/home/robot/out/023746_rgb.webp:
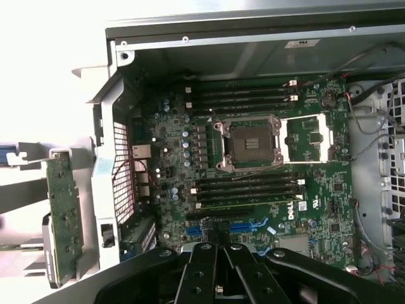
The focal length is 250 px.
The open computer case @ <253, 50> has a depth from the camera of 10.0 in.
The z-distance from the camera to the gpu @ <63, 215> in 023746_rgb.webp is 12.1 in.
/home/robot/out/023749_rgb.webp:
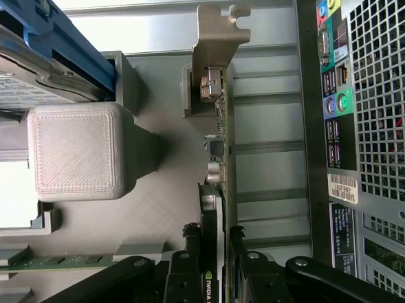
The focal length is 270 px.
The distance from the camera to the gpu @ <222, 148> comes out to 5.8 in.
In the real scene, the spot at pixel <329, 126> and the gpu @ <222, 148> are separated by 4.0 in, point to point.
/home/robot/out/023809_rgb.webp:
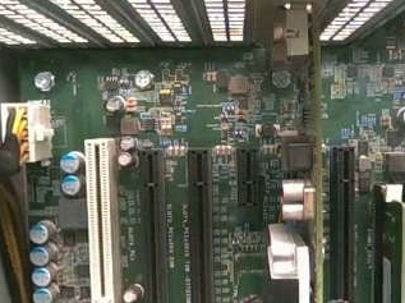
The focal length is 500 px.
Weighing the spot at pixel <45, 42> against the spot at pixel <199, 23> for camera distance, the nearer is the spot at pixel <199, 23>.
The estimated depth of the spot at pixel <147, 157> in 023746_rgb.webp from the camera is 12.7 in.
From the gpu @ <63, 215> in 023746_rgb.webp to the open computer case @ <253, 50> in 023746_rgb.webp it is 11.6 in.
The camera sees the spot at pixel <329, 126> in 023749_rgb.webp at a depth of 7.9 in.
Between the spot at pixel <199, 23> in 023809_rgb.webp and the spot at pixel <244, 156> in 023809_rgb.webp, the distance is 2.6 in.
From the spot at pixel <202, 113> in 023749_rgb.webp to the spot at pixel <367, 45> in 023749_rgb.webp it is 4.5 in.
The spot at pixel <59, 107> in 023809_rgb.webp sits 8.8 in from the camera.
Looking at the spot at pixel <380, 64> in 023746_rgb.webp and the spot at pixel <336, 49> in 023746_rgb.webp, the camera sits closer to the spot at pixel <336, 49> in 023746_rgb.webp.
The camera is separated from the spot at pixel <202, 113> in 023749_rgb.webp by 8.3 in.
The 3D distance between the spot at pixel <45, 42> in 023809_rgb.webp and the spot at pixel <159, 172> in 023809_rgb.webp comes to 2.7 in.
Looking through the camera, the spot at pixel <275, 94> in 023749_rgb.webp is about 8.9 in away.
